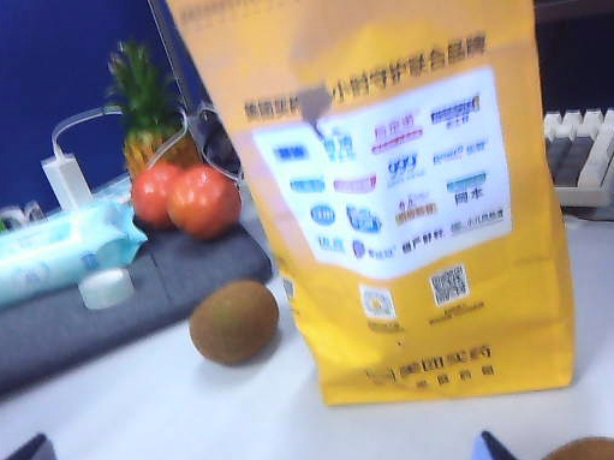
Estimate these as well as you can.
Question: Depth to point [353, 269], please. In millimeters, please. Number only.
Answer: 292

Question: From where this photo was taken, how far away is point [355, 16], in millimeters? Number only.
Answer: 221

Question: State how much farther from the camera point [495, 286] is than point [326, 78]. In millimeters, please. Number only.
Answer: 58

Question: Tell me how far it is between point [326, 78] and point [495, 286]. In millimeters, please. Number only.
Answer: 144

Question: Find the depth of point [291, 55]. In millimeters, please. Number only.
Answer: 231

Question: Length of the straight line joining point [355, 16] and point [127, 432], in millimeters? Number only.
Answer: 322

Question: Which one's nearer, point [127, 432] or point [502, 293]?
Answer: point [502, 293]

